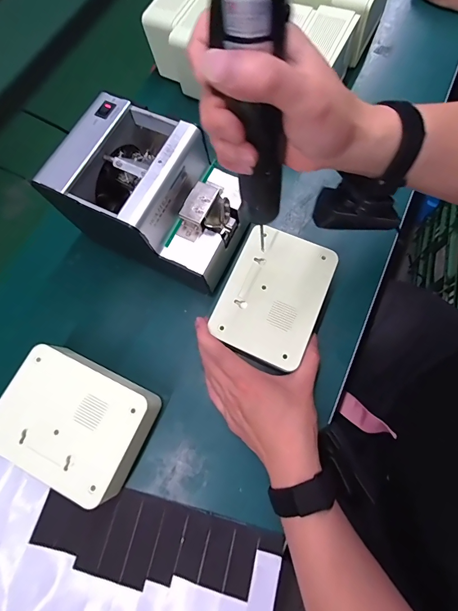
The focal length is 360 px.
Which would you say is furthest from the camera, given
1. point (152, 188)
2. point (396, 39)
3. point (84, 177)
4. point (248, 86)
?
point (396, 39)

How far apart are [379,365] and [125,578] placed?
0.408m

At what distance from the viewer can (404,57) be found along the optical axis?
0.500 metres

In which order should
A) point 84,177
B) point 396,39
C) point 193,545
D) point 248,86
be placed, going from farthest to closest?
point 396,39
point 193,545
point 84,177
point 248,86

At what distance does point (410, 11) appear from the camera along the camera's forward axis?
511 mm

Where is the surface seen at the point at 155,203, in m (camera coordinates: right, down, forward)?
(-0.068, -0.099, 0.324)

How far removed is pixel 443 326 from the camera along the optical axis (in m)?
0.562

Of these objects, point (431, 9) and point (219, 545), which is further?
point (431, 9)

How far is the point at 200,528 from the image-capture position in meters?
0.393

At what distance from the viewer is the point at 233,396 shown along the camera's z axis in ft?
1.209

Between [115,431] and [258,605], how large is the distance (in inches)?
8.03

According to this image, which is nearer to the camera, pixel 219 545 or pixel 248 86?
pixel 248 86

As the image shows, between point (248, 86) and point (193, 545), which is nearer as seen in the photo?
point (248, 86)

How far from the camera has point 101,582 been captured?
391mm

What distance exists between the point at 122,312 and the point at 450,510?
15.99 inches

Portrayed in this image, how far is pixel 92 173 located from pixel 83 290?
0.164 m

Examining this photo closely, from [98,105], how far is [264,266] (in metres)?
0.244

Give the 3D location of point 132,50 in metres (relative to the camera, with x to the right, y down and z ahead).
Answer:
(-0.197, -0.522, 0.653)

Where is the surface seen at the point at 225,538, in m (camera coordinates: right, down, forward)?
(-0.002, 0.220, 0.388)

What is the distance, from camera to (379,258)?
43.3cm

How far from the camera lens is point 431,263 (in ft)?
3.072

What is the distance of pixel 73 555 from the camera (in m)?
0.399

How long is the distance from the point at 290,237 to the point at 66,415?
29.2 cm
